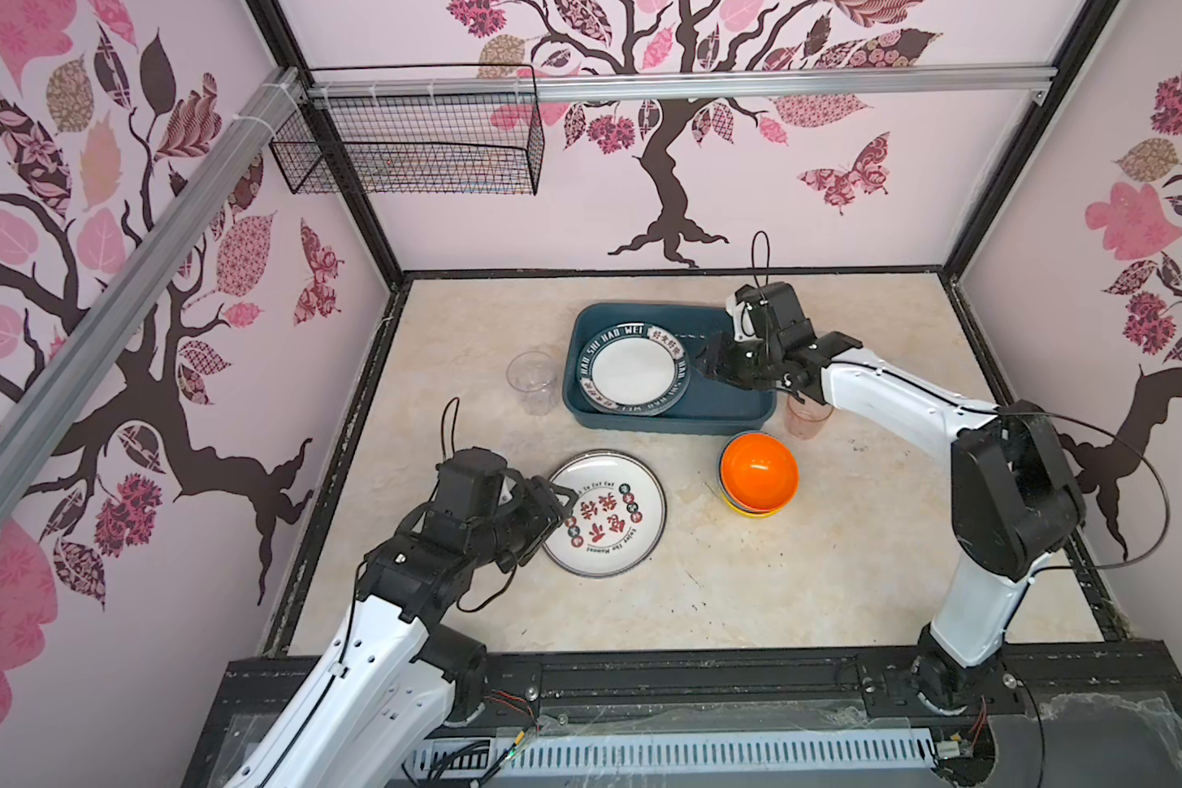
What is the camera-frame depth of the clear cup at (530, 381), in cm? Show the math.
True size: about 11.2 cm
Edge pixels: (530, 349), (530, 413)
Size in pixels = 413 - 349 = 64 px
Focal length: about 590 px
Distance = focal length * true size / size in pixels = 590 * 11.2 / 64 = 103.2 cm
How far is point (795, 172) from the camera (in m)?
1.116
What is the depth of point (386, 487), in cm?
95.4
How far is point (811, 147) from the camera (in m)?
1.072
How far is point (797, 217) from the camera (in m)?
1.188
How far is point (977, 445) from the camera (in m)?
0.488
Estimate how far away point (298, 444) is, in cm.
95.6
